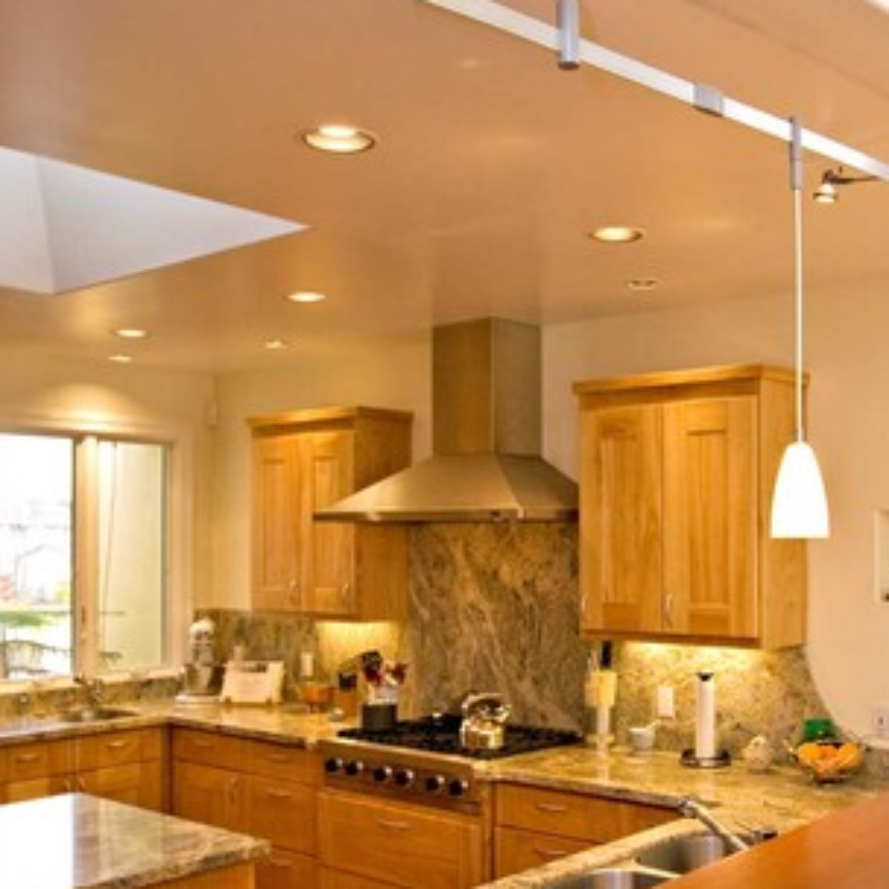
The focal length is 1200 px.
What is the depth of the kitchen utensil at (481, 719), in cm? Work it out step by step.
Endpoints: (483, 692), (483, 754)
Actual size ≈ 24.5 cm
Size in pixels = 754 − 692 = 62 px
Depth = focal length × actual size ÷ size in pixels = 1200 × 24.5 ÷ 62 = 474.2 cm
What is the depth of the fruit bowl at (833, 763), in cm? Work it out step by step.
Endpoints: (795, 761), (864, 756)
Actual size ≈ 23.5 cm
Size in pixels = √((864 − 795)² + (761 − 756)²) = 69 px
Depth = focal length × actual size ÷ size in pixels = 1200 × 23.5 ÷ 69 = 408.7 cm
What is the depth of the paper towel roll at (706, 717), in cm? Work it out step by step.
Endpoints: (705, 670), (705, 765)
Actual size ≈ 35.0 cm
Size in pixels = 765 − 670 = 95 px
Depth = focal length × actual size ÷ size in pixels = 1200 × 35.0 ÷ 95 = 442.1 cm
